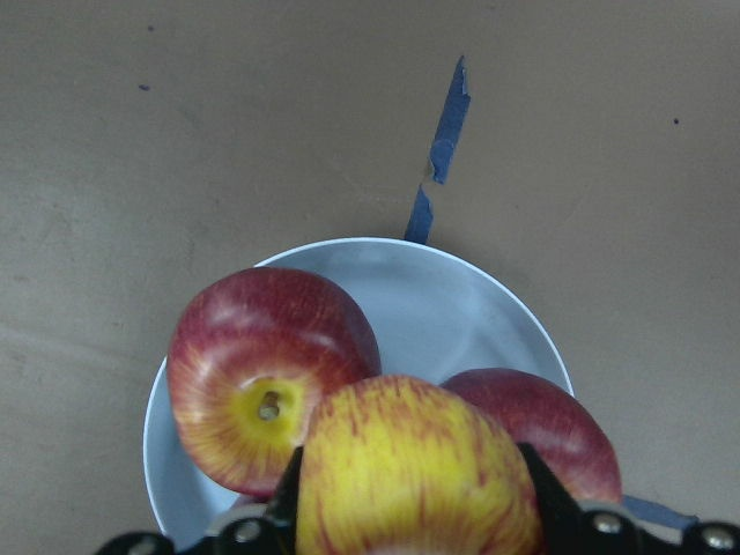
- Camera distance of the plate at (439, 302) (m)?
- 0.225 m
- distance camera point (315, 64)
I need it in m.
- 0.222 m
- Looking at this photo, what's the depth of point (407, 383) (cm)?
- 13.1 cm
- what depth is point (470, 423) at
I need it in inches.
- 4.7 in
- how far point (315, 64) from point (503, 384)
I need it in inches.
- 5.8 in
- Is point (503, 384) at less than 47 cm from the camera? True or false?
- true
